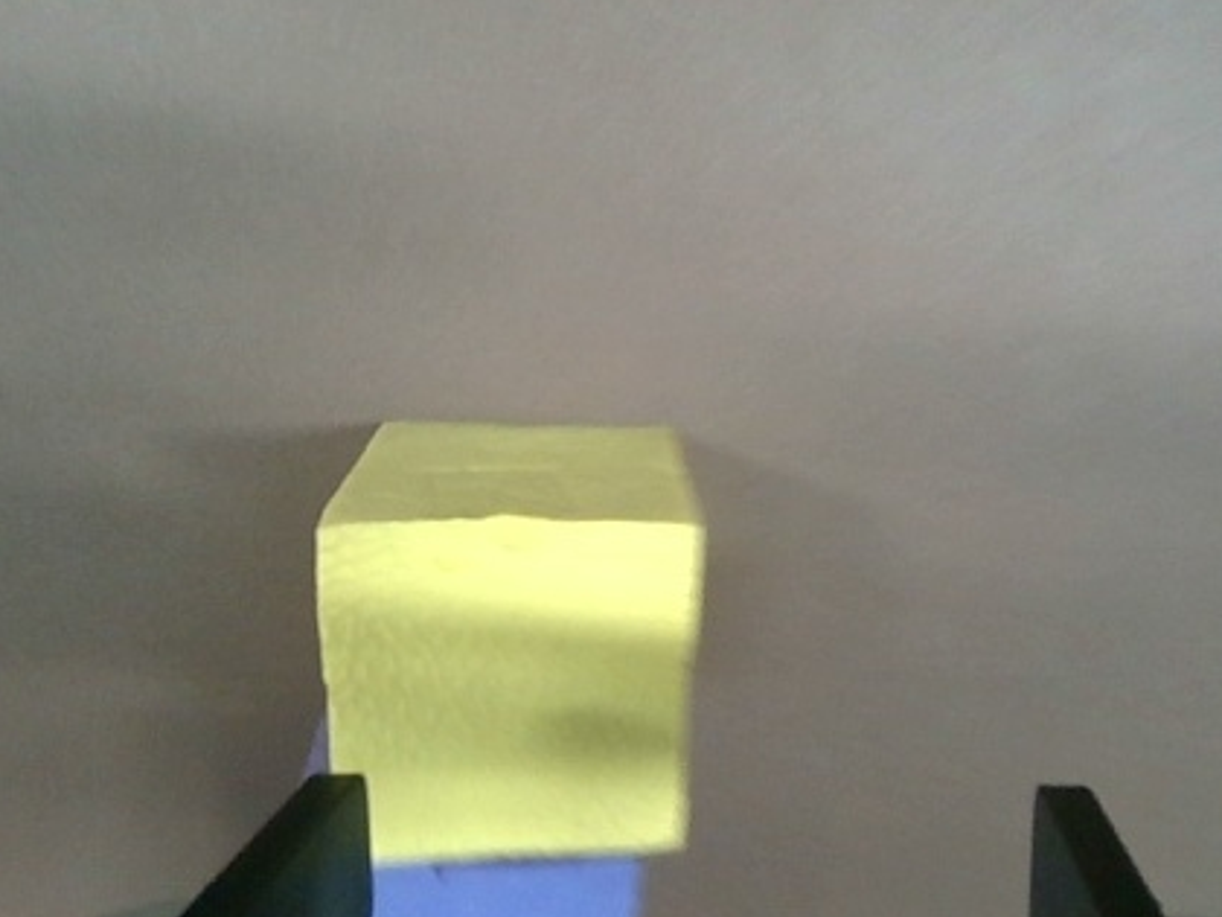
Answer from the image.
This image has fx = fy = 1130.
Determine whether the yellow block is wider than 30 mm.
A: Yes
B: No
A: Yes
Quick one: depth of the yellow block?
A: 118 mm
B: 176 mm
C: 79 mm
B: 176 mm
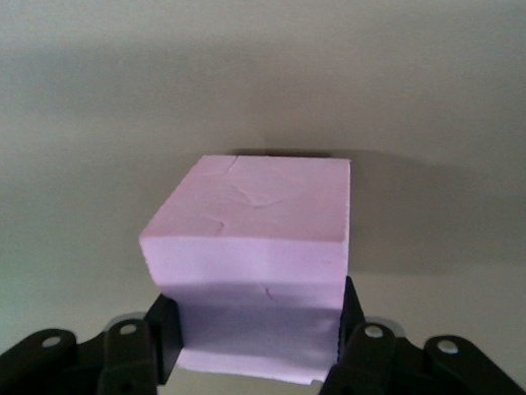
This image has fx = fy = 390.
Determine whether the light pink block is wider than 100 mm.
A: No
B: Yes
A: No
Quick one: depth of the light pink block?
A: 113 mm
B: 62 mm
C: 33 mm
A: 113 mm
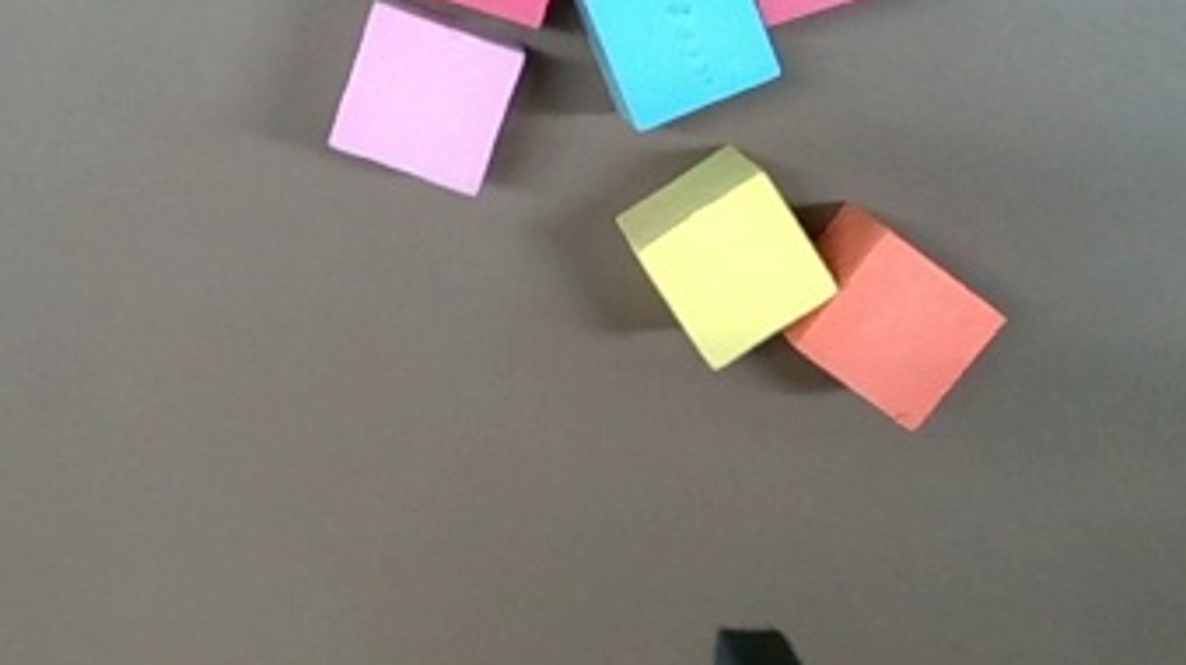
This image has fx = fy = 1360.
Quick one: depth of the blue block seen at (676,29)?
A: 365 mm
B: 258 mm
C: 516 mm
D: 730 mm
C: 516 mm
